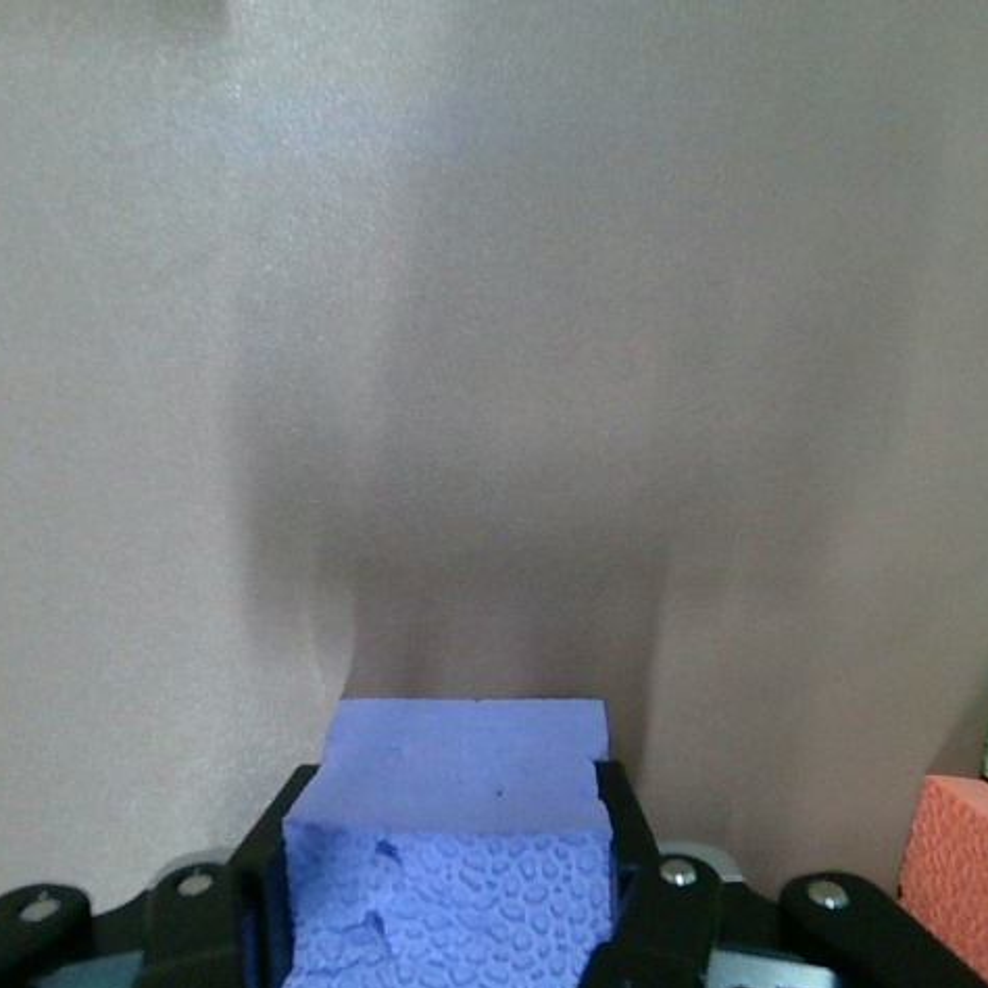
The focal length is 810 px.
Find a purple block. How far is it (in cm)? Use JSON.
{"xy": [451, 824], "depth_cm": 12.9}
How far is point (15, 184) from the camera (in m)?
0.16
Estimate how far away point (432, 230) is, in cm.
16.6
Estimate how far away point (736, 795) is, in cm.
19.3
